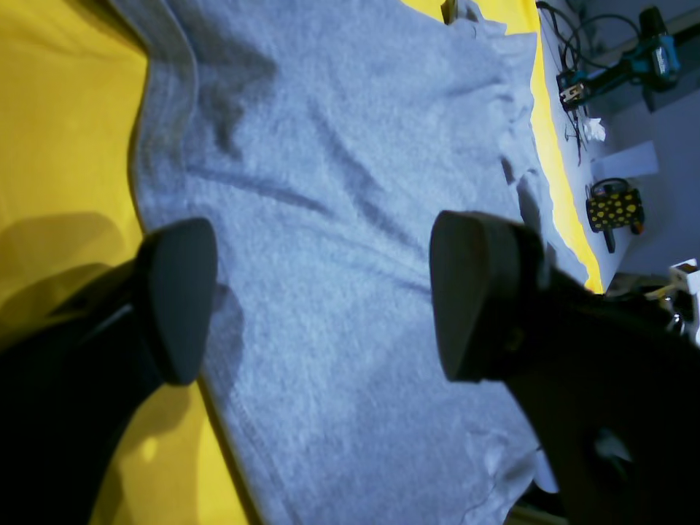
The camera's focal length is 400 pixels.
distance from the shirt at (340, 219) to pixel (288, 471) is roughly 5 inches
distance from pixel (21, 203) to pixel (434, 378) is roughly 10 inches
distance from pixel (697, 115) to pixel (211, 332) is roughly 59 inches
distance from pixel (332, 297) to pixel (593, 443) is roughly 6 inches
From where the picture was taken, pixel (332, 297) is about 8 inches away.
Along the camera's viewing axis, the shirt at (340, 219) is 9 inches out.
Of pixel (288, 471) and pixel (593, 443), the camera is farther from pixel (288, 471).
